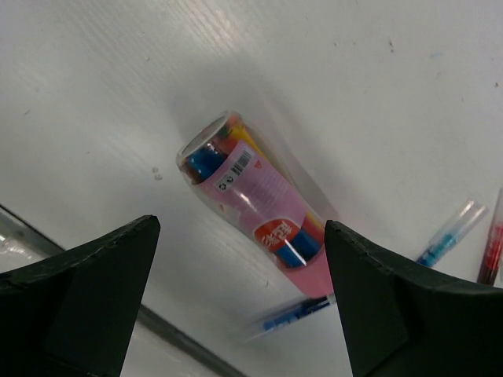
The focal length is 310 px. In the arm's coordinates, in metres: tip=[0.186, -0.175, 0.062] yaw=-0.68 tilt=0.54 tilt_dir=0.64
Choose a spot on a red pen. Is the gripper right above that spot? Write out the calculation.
Red pen: at (490, 266)
Spot straight below the gripper: (236, 212)
Offset right in the image ≈ 0.204 m
Offset up in the image ≈ -0.073 m
Image right, in the arm's axes = (cos(yaw), sin(yaw)) = (cos(-0.68), sin(-0.68)) = (0.778, -0.629)
Image up, in the arm's axes = (-sin(yaw), cos(yaw)) = (0.629, 0.778)
Move = offset right * image right + offset up * image up = 0.204 * (0.778, -0.629) + (-0.073) * (0.629, 0.778) = (0.113, -0.185) m
New position = tip + move = (0.186, -0.175) + (0.113, -0.185) = (0.299, -0.360) m
Length of the move = sqrt(0.113^2 + (-0.185)^2) = 0.217 m
Lined up (within 0.02 m)? 0.217 >= 0.02, so no
